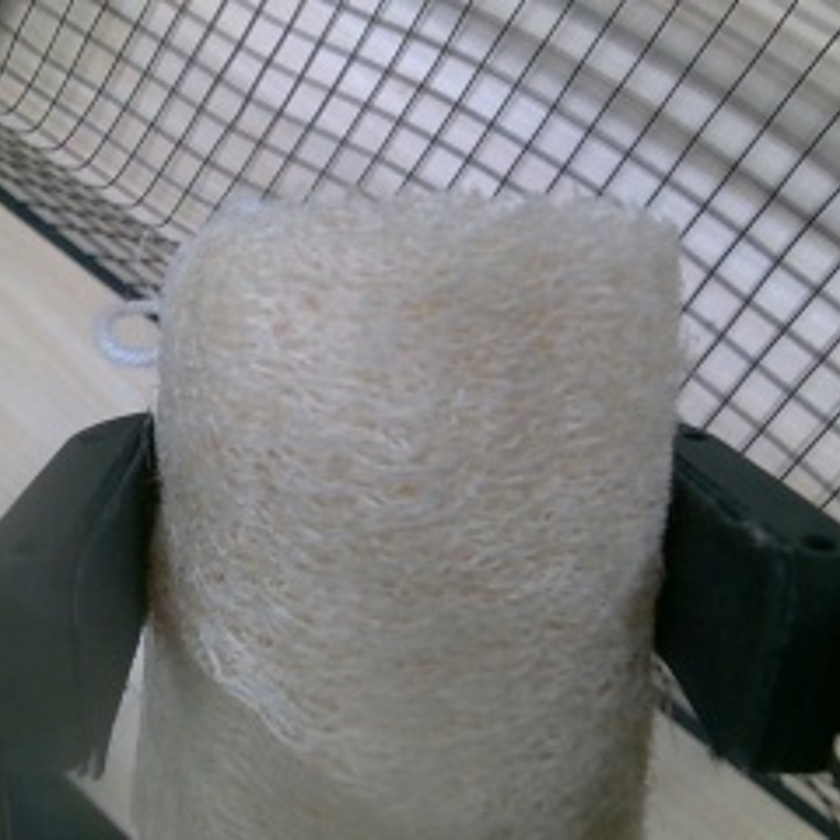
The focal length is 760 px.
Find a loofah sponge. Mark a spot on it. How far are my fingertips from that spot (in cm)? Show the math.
Where the fingertips would meet: at (374, 463), depth ≈ 11.2 cm
Loofah sponge: at (414, 526), depth ≈ 7.1 cm
Forward = object depth − fingertip depth = 7.1 − 11.2 = -4.1 cm
Right of the fingertips ≈ 0.1 cm
Down from the fingertips ≈ 0.3 cm
Straight-line distance = √(forward² + right² + down²) = √((-4.1)² + 0.1² + 0.3²) = 4.1 cm
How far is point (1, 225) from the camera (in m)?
0.295
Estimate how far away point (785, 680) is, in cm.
6.9
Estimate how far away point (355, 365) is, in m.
0.069
